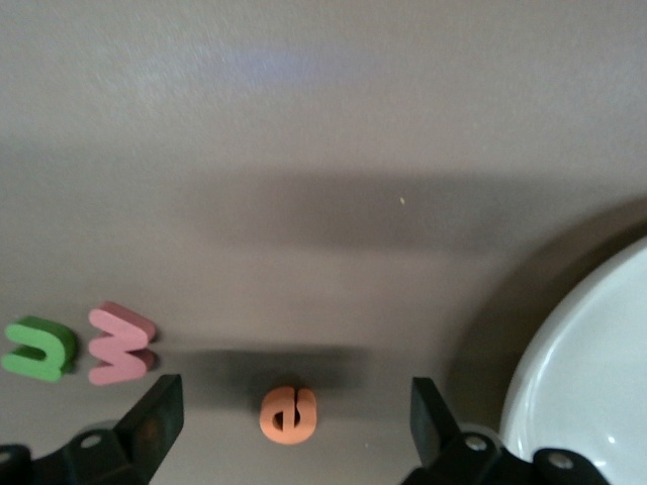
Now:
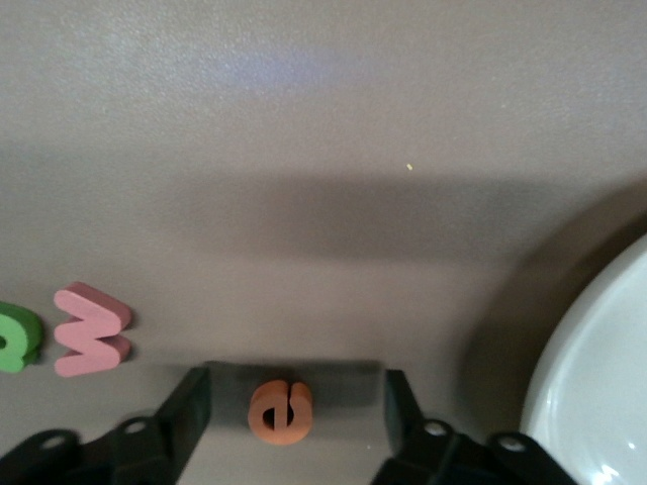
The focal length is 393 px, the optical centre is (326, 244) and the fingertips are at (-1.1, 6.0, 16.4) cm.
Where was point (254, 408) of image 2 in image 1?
[264, 412]
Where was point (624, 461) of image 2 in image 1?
[605, 455]
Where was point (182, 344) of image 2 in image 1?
[201, 352]
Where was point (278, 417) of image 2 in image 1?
[286, 420]
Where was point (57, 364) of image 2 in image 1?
[90, 374]
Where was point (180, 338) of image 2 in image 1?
[199, 347]
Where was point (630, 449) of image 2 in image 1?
[610, 443]
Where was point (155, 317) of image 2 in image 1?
[177, 330]
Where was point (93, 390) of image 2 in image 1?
[121, 396]
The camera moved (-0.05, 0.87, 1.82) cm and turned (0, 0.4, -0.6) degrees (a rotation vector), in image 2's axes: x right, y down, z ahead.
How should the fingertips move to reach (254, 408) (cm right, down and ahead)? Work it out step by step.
In image 1: (264, 412)
Lens distortion: small
With the camera's turn undone = (264, 412) rotated by (0, -0.4, 0.6) degrees = (259, 412)
Parallax in x = 259 - 254 = 5 px, too small to triangulate
Depth by eye ≈ 15.2 cm
Right of the camera = (x - centre x) · depth / focal length = (254 - 326) · 15.2 / 393 = -2.8 cm
Down from the camera = (y - centre y) · depth / focal length = (408 - 244) · 15.2 / 393 = 6.3 cm
From the fingertips = (right, down, depth) - fingertips = (-2.8, 6.3, 15.2) - (-1.1, 6.0, 16.4) = (-1.7, 0.3, -1.2) cm
Between the fingers? yes
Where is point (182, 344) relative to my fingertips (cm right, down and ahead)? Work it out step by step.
In image 1: (201, 352)
Lens distortion: small
With the camera's turn undone = (201, 352) rotated by (0, -0.4, 0.6) degrees = (197, 351)
Parallax in x = 197 - 182 = 15 px
Pixels from centre = 197 - 326 = -129 px
Depth = (focal length · move right - pixels from centre · move ahead) / parallax = (393 · (-0.05) - (-129) · 1.82) / 15 = (-19.65 - (-234.78)) / 15 = 215.13 / 15 = 14.3 cm
Right of the camera = (x - centre x) · depth / focal length = (182 - 326) · 14.3 / 393 = -5.2 cm
Down from the camera = (y - centre y) · depth / focal length = (344 - 244) · 14.3 / 393 = 3.6 cm
From the fingertips = (right, down, depth) - fingertips = (-5.2, 3.6, 14.3) - (-1.1, 6.0, 16.4) = (-4.1, -2.4, -2.1) cm
Between the fingers? no
